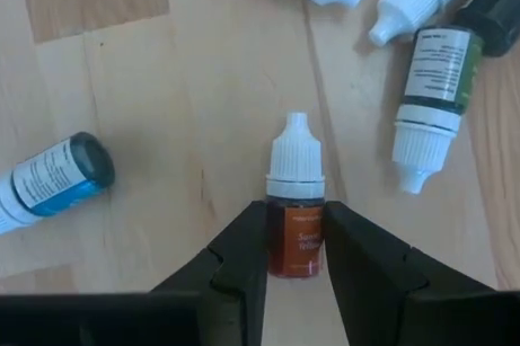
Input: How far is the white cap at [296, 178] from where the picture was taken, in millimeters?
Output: 105 millimeters
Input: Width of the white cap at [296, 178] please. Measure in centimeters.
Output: 1.4 centimeters
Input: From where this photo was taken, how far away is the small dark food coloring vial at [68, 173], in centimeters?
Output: 10.4 centimeters
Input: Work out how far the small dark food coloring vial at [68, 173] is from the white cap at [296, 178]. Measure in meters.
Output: 0.065 meters
